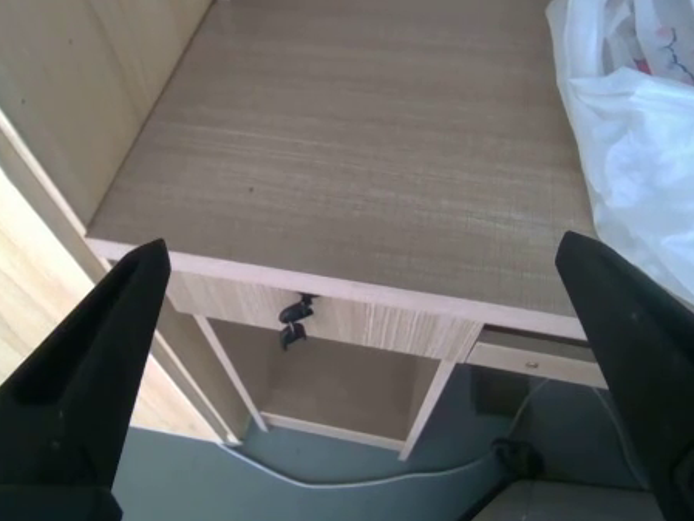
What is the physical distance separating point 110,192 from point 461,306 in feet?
0.969

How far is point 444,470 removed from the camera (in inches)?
38.48

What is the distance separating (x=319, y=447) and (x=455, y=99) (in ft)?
2.468

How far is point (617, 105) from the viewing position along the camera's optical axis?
1.123ft

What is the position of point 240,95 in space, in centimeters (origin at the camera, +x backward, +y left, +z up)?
(-47.2, 10.0, 15.5)

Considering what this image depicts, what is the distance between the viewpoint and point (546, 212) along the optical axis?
0.409 meters

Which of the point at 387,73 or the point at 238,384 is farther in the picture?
the point at 238,384

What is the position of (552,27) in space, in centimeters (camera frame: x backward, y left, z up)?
(-43.1, -16.9, 19.2)

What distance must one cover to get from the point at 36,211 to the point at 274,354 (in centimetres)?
61.6

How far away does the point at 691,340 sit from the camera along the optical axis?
0.091 m

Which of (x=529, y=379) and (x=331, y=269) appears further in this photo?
(x=529, y=379)

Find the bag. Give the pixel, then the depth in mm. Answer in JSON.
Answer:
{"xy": [685, 143], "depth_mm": 319}

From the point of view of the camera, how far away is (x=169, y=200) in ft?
1.329

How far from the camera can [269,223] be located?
0.395 metres

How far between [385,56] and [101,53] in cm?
26.3

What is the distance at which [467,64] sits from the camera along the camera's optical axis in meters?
0.504

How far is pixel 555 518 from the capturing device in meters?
0.939

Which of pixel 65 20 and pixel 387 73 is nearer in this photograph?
pixel 65 20
